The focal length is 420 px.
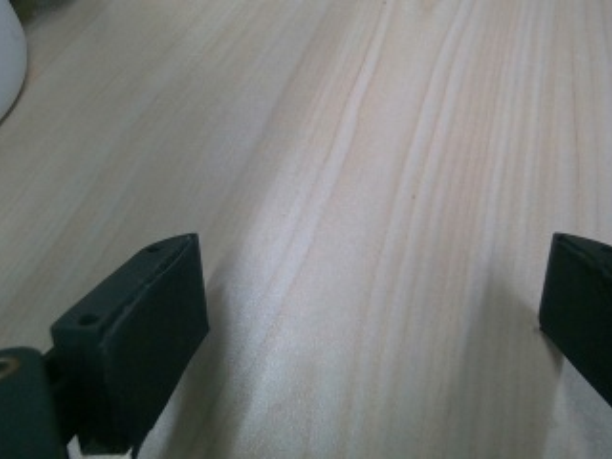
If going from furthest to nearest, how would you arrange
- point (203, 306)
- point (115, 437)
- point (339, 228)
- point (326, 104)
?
point (326, 104) > point (339, 228) > point (203, 306) > point (115, 437)

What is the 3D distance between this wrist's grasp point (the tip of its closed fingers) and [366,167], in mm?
31

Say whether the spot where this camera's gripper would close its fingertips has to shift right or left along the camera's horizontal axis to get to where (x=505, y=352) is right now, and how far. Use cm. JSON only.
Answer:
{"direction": "right", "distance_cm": 3.3}

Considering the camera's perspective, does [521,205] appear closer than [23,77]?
Yes

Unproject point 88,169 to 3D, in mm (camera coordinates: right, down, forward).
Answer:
(-66, -18, 131)

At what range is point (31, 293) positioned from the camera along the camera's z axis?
0.111 metres

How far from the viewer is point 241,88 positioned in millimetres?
146

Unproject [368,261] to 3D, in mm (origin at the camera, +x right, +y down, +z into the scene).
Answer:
(17, 9, 114)

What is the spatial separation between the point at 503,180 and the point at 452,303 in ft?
0.148

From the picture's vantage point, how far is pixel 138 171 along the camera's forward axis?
0.130 meters

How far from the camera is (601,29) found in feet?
0.526

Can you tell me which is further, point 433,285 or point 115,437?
point 433,285

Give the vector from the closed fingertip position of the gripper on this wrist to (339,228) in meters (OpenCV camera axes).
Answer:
(-0.007, -0.008, 0.006)

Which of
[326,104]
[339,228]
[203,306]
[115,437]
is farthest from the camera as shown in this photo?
[326,104]

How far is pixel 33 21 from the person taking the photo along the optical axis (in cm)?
16.5

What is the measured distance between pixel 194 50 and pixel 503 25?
12.1 centimetres

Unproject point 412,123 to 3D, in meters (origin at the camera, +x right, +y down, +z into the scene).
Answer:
(0.036, -0.035, 0.137)

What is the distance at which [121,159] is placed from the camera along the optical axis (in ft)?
0.434

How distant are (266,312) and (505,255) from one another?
0.224 feet

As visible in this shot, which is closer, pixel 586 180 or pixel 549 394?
pixel 549 394

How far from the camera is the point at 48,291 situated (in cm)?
11.2

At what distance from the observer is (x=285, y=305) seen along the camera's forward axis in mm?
109

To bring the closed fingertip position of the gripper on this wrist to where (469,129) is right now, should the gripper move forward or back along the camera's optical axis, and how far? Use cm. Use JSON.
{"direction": "forward", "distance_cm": 2.2}

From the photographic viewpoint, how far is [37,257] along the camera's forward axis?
117 millimetres

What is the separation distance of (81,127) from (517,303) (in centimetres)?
14.3
